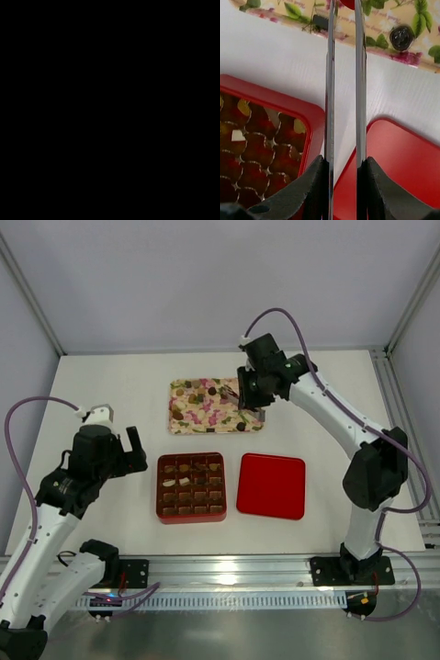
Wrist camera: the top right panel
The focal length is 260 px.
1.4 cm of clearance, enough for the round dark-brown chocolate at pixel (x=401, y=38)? No.
